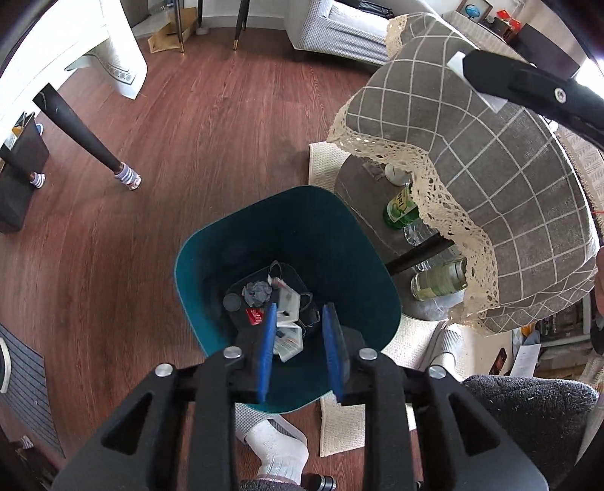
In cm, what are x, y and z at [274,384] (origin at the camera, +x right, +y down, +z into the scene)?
(-3.6, 18.8, 28.6)

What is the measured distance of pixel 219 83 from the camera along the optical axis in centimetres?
70.3

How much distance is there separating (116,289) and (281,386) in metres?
0.46

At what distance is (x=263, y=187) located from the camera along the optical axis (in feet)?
1.95

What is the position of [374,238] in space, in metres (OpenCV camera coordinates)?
(0.152, -0.025, 0.460)

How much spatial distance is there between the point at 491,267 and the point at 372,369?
20.0 centimetres

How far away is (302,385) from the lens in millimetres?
260

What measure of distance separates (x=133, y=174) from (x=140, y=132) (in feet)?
0.76

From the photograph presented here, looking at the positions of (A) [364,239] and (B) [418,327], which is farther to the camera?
(B) [418,327]

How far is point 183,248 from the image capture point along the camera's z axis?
0.732 ft

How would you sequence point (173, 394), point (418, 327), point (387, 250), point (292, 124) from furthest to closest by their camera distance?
point (292, 124), point (418, 327), point (387, 250), point (173, 394)

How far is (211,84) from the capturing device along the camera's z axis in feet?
2.27

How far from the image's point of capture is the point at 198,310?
0.853 ft

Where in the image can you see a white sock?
(281, 453)

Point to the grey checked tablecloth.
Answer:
[509, 181]

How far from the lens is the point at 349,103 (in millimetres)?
259

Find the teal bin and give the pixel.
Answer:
(196, 264)

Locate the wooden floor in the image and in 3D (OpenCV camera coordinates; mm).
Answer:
(212, 124), at (-282, -404, 629)

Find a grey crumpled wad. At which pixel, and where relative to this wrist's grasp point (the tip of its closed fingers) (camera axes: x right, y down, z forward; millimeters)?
[256, 293], offset (-90, 54, 341)

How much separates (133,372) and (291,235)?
0.49 meters

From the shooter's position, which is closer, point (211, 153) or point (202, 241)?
point (202, 241)

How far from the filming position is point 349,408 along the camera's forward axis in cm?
45.2
